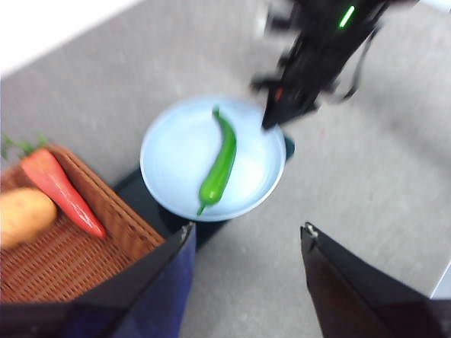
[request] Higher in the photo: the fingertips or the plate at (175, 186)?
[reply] the plate at (175, 186)
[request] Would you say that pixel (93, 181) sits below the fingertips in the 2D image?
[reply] no
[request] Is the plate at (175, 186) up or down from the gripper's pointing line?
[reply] down
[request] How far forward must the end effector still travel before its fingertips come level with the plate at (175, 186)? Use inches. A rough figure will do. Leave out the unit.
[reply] 13
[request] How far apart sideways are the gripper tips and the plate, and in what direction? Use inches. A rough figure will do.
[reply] 4 left
